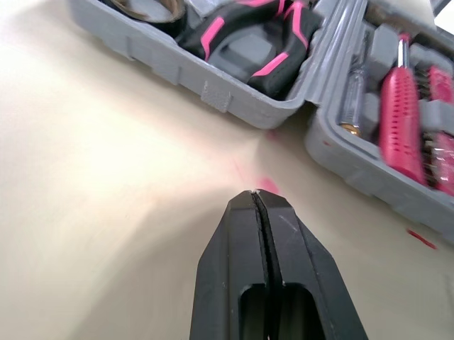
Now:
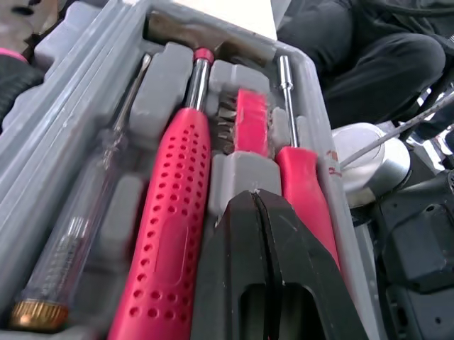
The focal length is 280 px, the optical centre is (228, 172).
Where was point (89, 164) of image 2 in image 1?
[353, 78]
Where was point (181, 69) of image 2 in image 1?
[393, 42]
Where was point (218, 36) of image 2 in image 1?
[414, 29]
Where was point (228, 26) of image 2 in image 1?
[420, 23]
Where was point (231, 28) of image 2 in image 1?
[423, 25]
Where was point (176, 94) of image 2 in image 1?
[393, 56]
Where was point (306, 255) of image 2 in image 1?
on the gripper
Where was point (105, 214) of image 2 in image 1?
[364, 106]
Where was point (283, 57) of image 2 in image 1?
out of view
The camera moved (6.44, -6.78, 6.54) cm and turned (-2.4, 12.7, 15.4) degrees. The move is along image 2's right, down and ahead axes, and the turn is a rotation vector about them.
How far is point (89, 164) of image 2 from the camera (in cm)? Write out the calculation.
In image 1: (353, 78)
Lens distortion: small
Without the rotation = (353, 78) rotated by (2.4, -12.7, -15.4) degrees = (257, 50)
Shift in x = 257 - 89 = 168 px
Pixels from centre = 257 - 228 = 29 px
Depth = (focal length * move right - pixels from centre * move ahead) / shift = (280 * 6.44 - 29 * 6.54) / 168 = (1803.2 - 189.66) / 168 = 1613.54 / 168 = 9.6 cm
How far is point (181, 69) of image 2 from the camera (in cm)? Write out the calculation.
In image 1: (393, 42)
Lens distortion: small
Without the rotation = (393, 42) rotated by (2.4, -12.7, -15.4) degrees = (283, 10)
Shift in x = 283 - 181 = 102 px
Pixels from centre = 283 - 228 = 55 px
Depth = (focal length * move right - pixels from centre * move ahead) / shift = (280 * 6.44 - 55 * 6.54) / 102 = (1803.2 - 359.7) / 102 = 1443.5 / 102 = 14.2 cm
